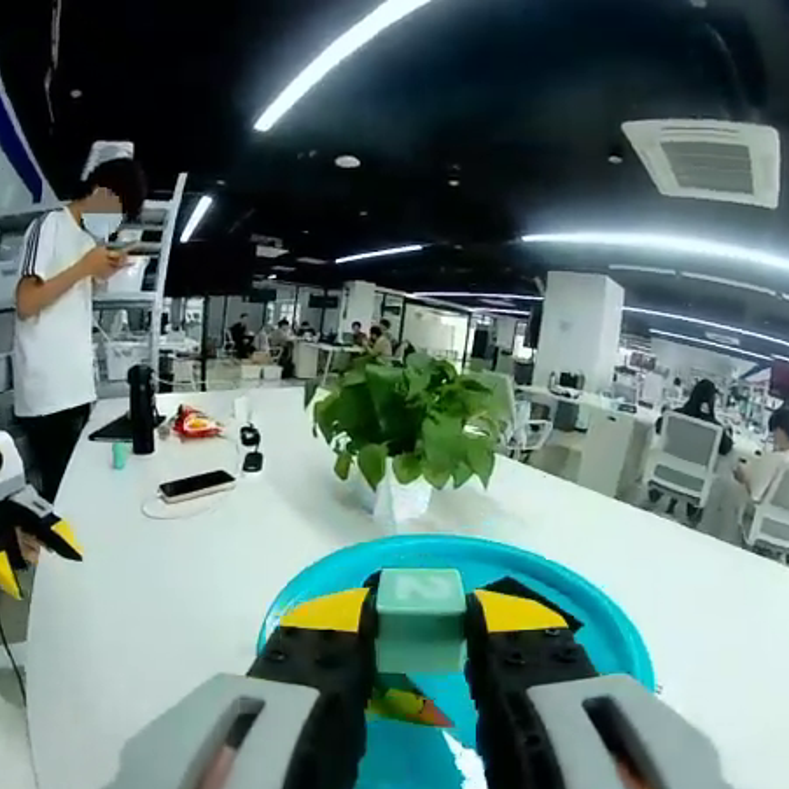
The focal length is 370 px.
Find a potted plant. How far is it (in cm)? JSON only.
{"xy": [418, 424], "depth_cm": 58.3}
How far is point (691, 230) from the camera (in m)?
2.313
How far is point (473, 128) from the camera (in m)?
1.979
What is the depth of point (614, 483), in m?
2.766
